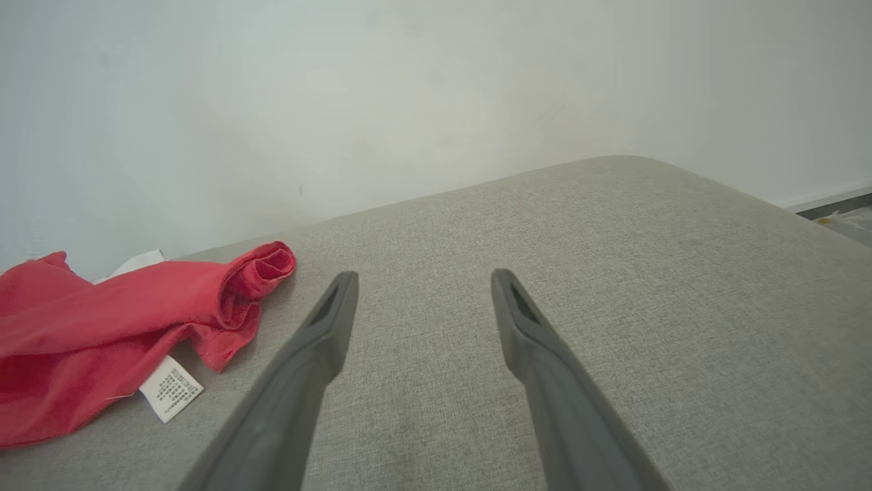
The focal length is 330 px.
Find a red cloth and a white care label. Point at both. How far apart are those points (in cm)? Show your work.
Red cloth: pixel (89, 335), depth ≈ 20.4 cm
White care label: pixel (171, 387), depth ≈ 19.5 cm
Difference in the image plane ≈ 7.0 cm
Depth difference = 20.4 - 19.5 = 0.9 cm
Straight-line distance = √(difference in the image plane² + depth difference²) = √(7.0² + 0.9²) = 7.1 cm
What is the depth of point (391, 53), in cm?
47.3
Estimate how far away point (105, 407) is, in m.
0.200
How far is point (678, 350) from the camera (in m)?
0.175
